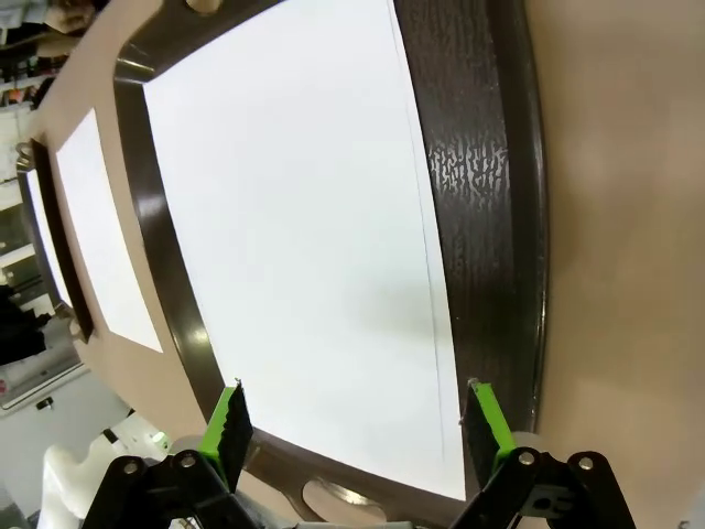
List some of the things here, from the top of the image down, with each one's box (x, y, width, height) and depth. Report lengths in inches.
white paper sheet: [145, 0, 320, 499], 7.7 in
dark brown tray: [115, 0, 432, 526], 5.1 in
white paper sheet: [57, 109, 105, 244], 16.0 in
dark brown tray: [18, 140, 77, 202], 19.2 in
white paper sheet: [26, 170, 47, 137], 25.8 in

